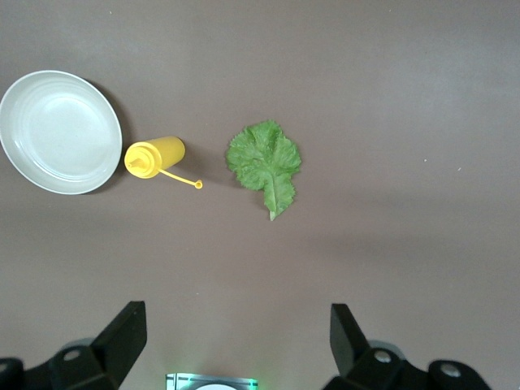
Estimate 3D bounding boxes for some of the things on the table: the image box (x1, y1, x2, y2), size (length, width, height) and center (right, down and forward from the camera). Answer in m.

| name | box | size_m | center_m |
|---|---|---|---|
| yellow squeeze bottle | [124, 136, 203, 189] | [0.097, 0.046, 0.149] | [-0.123, -0.052, 0.468] |
| green leaf | [226, 120, 301, 221] | [0.146, 0.108, 0.024] | [0.017, -0.049, 0.533] |

